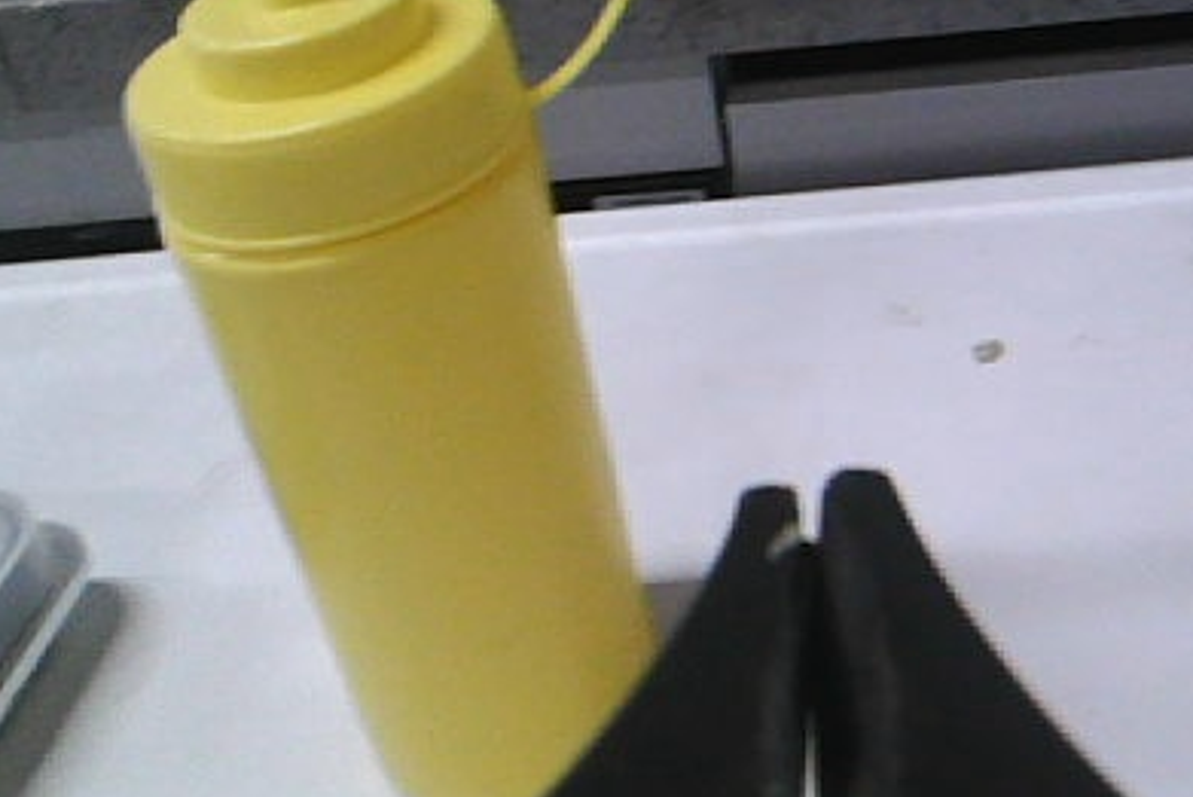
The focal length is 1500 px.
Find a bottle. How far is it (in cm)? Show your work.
Pixel: (331, 126)
Opposite edges: (223, 364), (558, 252)
Span in pixels = sqrt((558 - 223)^2 + (364 - 252)^2) = 353 px
Actual span ≈ 5.3 cm
Depth = focal length * actual span / span in pixels = 1500 * 5.3 / 353 = 22.5 cm
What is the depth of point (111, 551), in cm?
39.7
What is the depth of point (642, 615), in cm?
31.2
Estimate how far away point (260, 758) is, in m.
0.333
